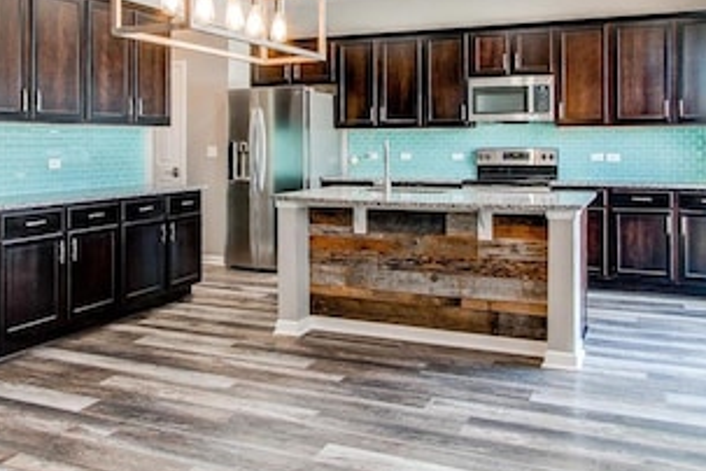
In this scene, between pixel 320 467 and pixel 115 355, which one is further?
pixel 115 355

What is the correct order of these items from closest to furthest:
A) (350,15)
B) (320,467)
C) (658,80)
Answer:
(320,467) → (658,80) → (350,15)

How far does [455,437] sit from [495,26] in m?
4.31

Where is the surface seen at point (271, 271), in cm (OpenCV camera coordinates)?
(-78, 32, 691)

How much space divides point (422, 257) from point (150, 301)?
2125 millimetres

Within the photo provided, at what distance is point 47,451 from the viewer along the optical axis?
2983mm

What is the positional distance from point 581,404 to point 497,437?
0.59 m

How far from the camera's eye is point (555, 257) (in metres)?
4.00

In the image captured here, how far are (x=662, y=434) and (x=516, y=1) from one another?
454 cm

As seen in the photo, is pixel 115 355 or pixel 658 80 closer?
pixel 115 355

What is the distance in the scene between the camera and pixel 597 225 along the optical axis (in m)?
5.93

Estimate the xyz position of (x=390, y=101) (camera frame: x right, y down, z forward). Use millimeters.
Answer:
(359, -1310, 6796)

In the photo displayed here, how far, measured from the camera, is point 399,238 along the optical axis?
4485 millimetres

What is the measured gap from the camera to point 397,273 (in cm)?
453

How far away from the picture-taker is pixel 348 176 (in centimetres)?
734

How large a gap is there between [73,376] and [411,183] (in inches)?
150

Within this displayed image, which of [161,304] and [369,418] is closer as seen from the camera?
[369,418]

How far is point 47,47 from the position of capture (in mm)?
4573

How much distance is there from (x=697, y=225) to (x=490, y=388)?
9.46 ft

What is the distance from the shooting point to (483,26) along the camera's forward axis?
6.40m

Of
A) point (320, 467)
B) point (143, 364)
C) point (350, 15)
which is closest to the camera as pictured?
point (320, 467)

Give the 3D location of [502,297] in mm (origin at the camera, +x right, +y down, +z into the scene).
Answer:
(873, 345, 4274)

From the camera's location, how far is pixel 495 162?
6.69 meters
